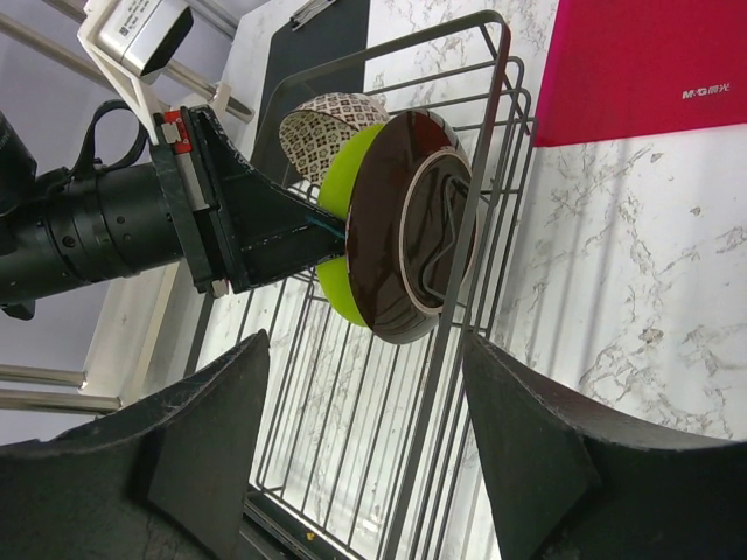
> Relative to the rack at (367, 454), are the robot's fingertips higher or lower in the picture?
higher
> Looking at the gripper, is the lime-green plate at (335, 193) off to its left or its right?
left
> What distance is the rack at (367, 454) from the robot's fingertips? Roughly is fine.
28 centimetres
